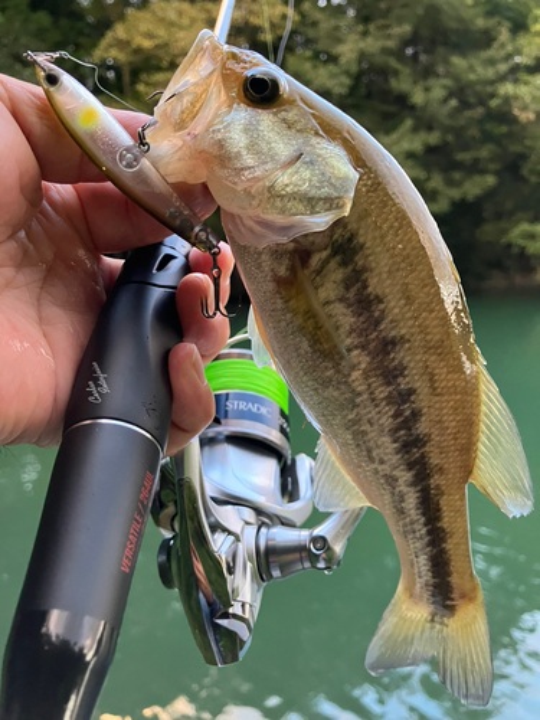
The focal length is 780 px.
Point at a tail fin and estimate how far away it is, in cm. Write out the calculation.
Location: (439, 642)
Edge pixels: (379, 625), (491, 666)
Size in pixels = sqrt((491 - 379)^2 + (666 - 625)^2) = 119 px
Actual size ≈ 4.6 cm
Distance = focal length * actual size / size in pixels = 780 * 4.6 / 119 = 30.2 cm
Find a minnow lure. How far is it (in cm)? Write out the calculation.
Location: (117, 153)
Edge pixels: (26, 54), (208, 251)
Size in pixels = sqrt((208 - 26)^2 + (251 - 54)^2) = 268 px
Actual size ≈ 8.0 cm
Distance = focal length * actual size / size in pixels = 780 * 8.0 / 268 = 23.3 cm
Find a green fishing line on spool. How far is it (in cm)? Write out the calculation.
Location: (248, 380)
Edge pixels: (206, 367), (288, 393)
Size in pixels = sqrt((288 - 206)^2 + (393 - 367)^2) = 86 px
Actual size ≈ 4.9 cm
Distance = focal length * actual size / size in pixels = 780 * 4.9 / 86 = 44.4 cm
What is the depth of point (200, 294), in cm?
28.6
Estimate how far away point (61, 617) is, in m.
0.197
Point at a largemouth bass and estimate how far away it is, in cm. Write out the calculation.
Location: (356, 337)
Edge pixels: (206, 32), (488, 694)
Size in pixels = sqrt((488 - 206)^2 + (694 - 32)^2) = 720 px
Actual size ≈ 23.5 cm
Distance = focal length * actual size / size in pixels = 780 * 23.5 / 720 = 25.5 cm
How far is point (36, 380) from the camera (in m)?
0.272
